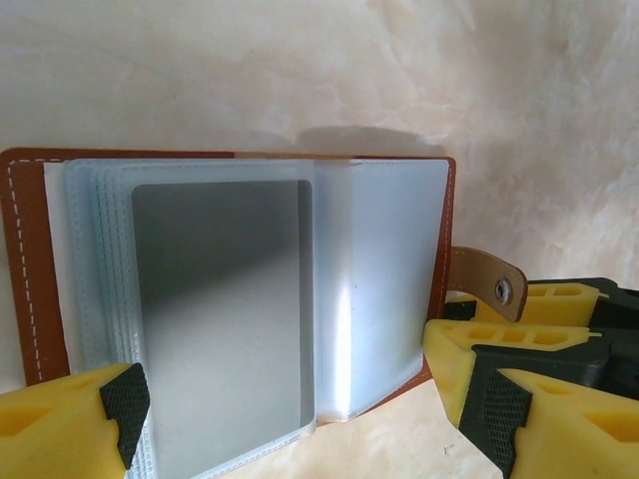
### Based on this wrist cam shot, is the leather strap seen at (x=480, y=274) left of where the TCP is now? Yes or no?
no

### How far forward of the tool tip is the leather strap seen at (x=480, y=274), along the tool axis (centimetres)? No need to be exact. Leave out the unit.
7

